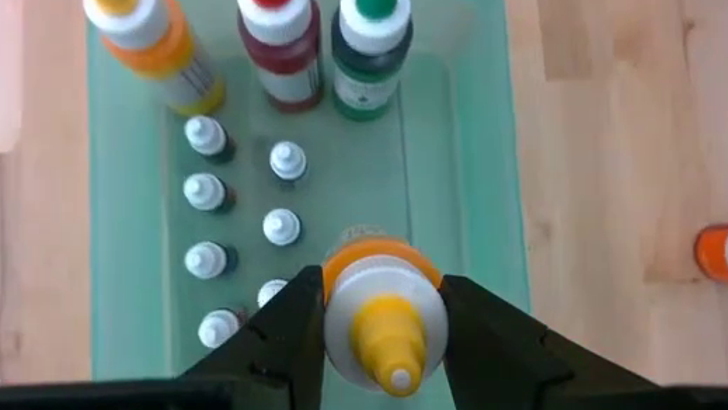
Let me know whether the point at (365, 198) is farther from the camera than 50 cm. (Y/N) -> N
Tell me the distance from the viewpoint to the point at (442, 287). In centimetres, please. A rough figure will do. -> 10 cm
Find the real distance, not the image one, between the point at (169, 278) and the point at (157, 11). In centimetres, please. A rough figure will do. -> 14 cm
